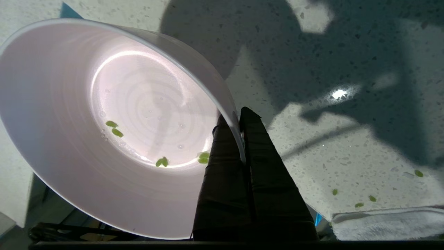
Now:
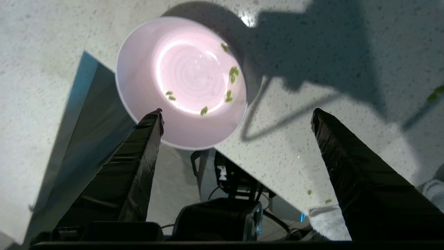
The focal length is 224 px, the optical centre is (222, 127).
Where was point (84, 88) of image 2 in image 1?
hidden
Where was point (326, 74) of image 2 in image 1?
[374, 23]
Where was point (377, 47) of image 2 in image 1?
out of view
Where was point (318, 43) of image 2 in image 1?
out of view
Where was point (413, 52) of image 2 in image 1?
out of view
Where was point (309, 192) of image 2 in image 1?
[334, 192]
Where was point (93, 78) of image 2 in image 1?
hidden
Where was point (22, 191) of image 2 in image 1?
[14, 173]
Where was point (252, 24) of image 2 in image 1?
out of view
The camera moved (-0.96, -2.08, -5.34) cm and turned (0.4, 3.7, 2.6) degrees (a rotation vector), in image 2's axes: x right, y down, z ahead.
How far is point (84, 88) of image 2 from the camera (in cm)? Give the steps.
Match in image 1: hidden, so can't triangulate
Depth by eye ≈ 28.2 cm
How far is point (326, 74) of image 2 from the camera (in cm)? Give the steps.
Match in image 1: (374, 23)
Lens distortion: small
Corrected for the turn = (374, 23) rotated by (-0.4, -3.7, -2.6) degrees = (349, 23)
Shift in y = 23 - 74 = -51 px
Pixels from centre = 23 - 127 = -104 px
Depth = (focal length * move down - pixels from centre * move ahead) / shift = (224 * (-2.08) - (-104) * (-5.34)) / (-51) = (-465.92 - 555.36) / (-51) = -1021.28 / (-51) = 20.0 cm
